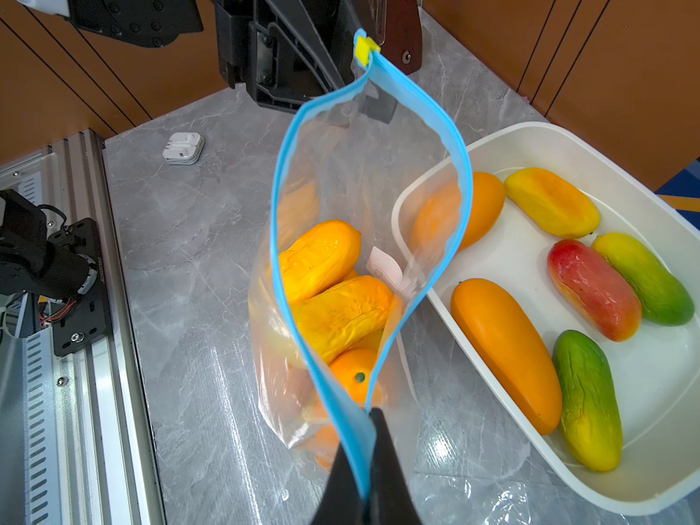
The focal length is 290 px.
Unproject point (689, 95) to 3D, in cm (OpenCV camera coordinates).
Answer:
(40.6, -18.6, 32.4)

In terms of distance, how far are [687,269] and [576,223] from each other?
0.395ft

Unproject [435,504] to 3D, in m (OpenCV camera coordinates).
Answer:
(0.089, 0.233, 0.304)

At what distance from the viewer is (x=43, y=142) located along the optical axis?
1.911 ft

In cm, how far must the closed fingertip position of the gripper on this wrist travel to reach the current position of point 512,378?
25.1

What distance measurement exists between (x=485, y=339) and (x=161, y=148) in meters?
0.610

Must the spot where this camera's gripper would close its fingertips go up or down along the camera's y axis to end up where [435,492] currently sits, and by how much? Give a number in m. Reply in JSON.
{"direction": "down", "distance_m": 0.176}

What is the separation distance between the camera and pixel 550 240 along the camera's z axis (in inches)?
15.44

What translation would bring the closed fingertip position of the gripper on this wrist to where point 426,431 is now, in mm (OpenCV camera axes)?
(80, 127, 233)

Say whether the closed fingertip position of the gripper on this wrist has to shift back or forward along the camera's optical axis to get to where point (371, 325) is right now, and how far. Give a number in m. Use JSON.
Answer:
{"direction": "forward", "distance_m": 0.148}

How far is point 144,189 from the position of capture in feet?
1.703

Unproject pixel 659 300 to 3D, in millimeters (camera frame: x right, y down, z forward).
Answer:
(344, 39, 308)

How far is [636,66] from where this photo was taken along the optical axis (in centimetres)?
35.7

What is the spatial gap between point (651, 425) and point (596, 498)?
0.439 ft

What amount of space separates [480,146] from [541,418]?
0.300 meters

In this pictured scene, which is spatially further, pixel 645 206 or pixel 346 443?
pixel 645 206

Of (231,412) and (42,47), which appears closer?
(231,412)

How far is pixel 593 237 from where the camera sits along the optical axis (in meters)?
0.374

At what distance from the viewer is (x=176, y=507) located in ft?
1.100

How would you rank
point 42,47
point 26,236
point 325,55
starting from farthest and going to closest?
point 42,47
point 26,236
point 325,55

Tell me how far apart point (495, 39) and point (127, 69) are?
26.69 inches

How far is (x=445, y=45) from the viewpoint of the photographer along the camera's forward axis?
577mm

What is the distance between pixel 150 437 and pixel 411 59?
2.200 ft

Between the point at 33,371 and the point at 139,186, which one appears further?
the point at 139,186

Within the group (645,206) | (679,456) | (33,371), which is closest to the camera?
(679,456)

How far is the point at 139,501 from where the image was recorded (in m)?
0.341

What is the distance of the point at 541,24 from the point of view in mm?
441
